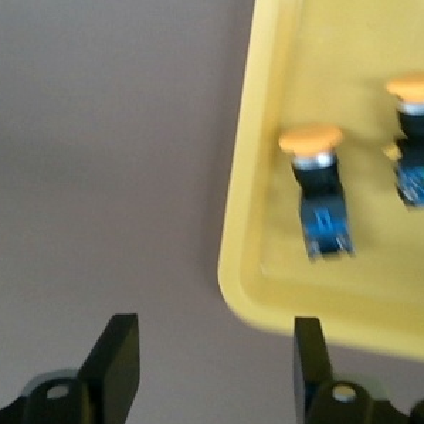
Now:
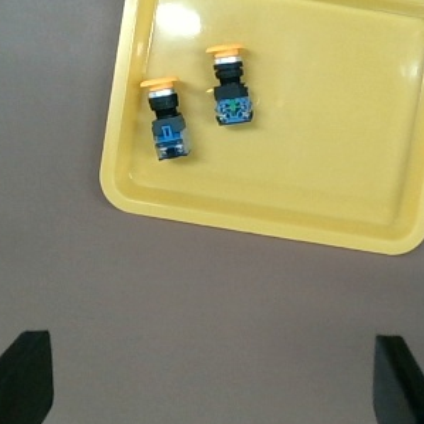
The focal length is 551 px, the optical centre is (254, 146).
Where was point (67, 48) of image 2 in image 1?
[161, 75]
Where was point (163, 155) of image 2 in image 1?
[316, 250]
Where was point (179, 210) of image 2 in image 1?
[336, 325]
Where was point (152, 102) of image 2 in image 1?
[299, 174]
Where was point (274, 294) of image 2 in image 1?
out of view
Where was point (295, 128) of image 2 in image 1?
out of view
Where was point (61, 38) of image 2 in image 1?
[152, 60]
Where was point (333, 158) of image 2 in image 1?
out of view
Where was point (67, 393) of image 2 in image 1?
out of view
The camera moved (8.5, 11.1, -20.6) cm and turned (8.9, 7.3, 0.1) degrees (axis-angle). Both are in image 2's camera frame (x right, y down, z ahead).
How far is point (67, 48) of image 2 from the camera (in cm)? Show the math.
Same point in image 1: (161, 75)
Lens distortion: small
Without the rotation = (161, 75) rotated by (-8.9, -7.3, -0.1) degrees = (88, 160)
Disparity in y = 160 − 48 = 112 px
Pixels from centre = 160 − 146 = 14 px
Depth = (focal length × move down − pixels from centre × move ahead) / disparity = (551 × 11.1 − 14 × (-20.6)) / 112 = (6116.1 − (-288.4)) / 112 = 6404.5 / 112 = 57.2 cm
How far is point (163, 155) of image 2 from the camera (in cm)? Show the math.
Same point in image 1: (316, 250)
Lens distortion: small
Without the rotation = (316, 250) rotated by (-8.9, -7.3, -0.1) degrees = (247, 341)
Disparity in y = 341 − 155 = 186 px
Pixels from centre = 341 − 146 = 195 px
Depth = (focal length × move down − pixels from centre × move ahead) / disparity = (551 × 11.1 − 195 × (-20.6)) / 186 = (6116.1 − (-4017)) / 186 = 10133.1 / 186 = 54.5 cm
